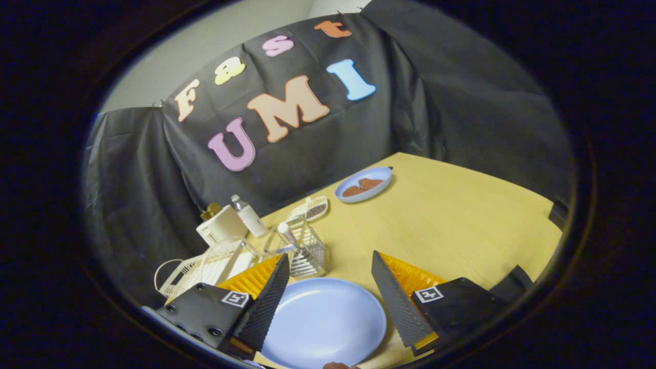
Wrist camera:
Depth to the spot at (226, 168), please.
Depth: 869 mm.
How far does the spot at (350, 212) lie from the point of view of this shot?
It's roughly 447 mm from the lens.
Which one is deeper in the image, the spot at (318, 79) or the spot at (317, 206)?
The spot at (318, 79), I'd say.
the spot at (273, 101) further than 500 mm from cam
Yep.
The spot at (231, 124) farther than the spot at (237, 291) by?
Something like 703 mm.
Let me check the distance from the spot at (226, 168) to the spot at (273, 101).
Straight line: 532 mm.
